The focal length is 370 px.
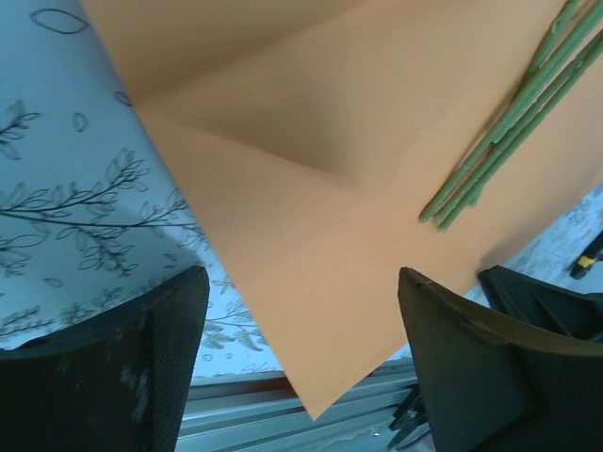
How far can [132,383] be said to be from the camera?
84mm

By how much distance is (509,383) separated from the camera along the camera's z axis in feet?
0.219

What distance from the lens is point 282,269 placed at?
0.587ft

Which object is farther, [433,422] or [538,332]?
[433,422]

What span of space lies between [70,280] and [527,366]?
0.129 metres

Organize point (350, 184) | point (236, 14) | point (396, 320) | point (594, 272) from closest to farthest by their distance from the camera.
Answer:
1. point (236, 14)
2. point (350, 184)
3. point (396, 320)
4. point (594, 272)

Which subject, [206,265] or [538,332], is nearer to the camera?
[538,332]

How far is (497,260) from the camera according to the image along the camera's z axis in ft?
1.148

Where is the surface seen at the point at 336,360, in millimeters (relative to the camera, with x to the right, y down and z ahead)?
(28, 97, 269)

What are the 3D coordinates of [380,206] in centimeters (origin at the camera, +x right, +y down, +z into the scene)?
(4.4, -1.1, 19.6)

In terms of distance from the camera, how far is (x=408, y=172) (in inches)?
7.63

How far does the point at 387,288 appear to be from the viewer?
252mm

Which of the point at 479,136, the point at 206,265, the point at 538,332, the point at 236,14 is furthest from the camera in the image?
the point at 479,136

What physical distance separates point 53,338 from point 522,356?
0.092m

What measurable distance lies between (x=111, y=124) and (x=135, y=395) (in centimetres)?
7.2

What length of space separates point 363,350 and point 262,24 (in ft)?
0.799

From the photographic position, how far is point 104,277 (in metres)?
0.127

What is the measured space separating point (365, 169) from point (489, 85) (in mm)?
87

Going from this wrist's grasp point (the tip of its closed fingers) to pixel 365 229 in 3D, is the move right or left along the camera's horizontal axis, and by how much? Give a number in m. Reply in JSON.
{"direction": "right", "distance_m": 0.035}

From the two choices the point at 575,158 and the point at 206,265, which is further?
the point at 575,158

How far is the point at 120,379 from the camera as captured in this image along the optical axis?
0.258 feet

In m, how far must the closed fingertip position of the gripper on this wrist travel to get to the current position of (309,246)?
0.033

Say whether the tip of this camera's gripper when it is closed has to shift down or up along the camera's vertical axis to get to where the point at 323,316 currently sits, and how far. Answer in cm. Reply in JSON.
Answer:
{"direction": "down", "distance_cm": 3.6}

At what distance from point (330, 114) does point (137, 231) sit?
0.083m

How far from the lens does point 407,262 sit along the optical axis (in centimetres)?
24.8

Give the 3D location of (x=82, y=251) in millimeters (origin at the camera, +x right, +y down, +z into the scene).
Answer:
(-70, 8, 118)

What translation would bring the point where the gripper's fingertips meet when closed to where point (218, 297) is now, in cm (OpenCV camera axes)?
(-3.7, 1.3, 1.5)
